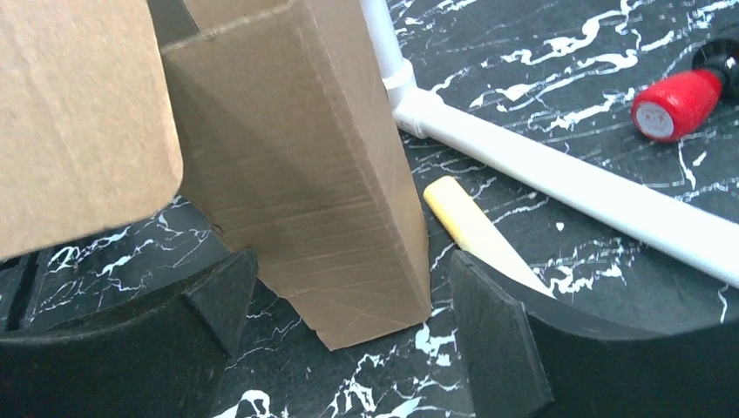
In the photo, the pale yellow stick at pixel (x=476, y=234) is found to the right of the gripper.
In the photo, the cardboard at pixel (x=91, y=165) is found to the left of the gripper.
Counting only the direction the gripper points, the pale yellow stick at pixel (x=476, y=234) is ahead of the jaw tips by 0.048m.
